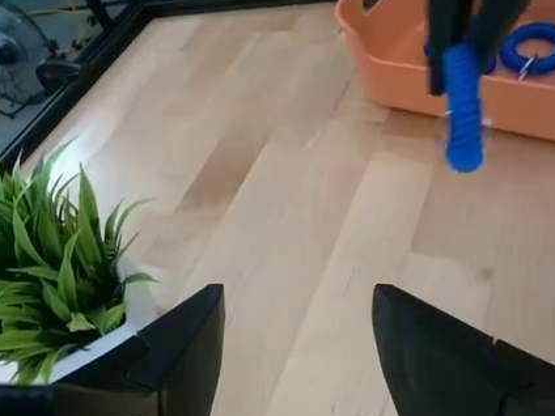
### How long is the blue coil at pixel (465,151) physically in centimeters? No need to be exact. Write numbers in words.
Five centimetres.

### How wide must the gripper open to fit around the blue coil at pixel (465,151) in centimeters? No need to be exact. Write numbers in words.
One centimetre.

### Tell me how far it is between the blue coil at pixel (465,151) and the plant at pixel (17,279). In centimeters, please. No need to be exact. Write numbers in words.
Nineteen centimetres.

### Depth estimate for the plant, please. In centimeters, please. No need to be exact. Write numbers in words.
Nineteen centimetres.

